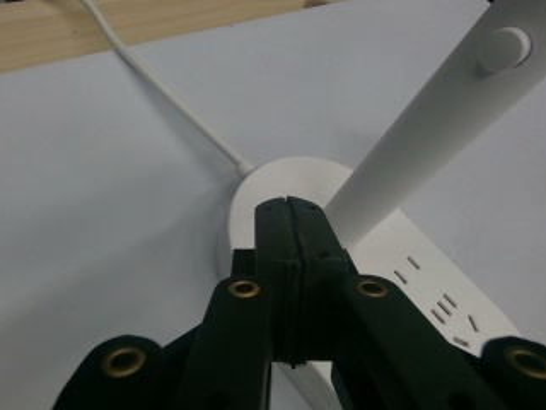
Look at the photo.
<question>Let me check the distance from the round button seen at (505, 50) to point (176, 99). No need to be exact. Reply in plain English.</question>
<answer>It comes to 18 centimeters.</answer>
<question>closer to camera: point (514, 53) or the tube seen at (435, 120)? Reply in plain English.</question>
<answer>Pretty sure it's point (514, 53).</answer>
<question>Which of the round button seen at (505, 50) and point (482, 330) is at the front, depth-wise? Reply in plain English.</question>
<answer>That would be the round button seen at (505, 50).</answer>
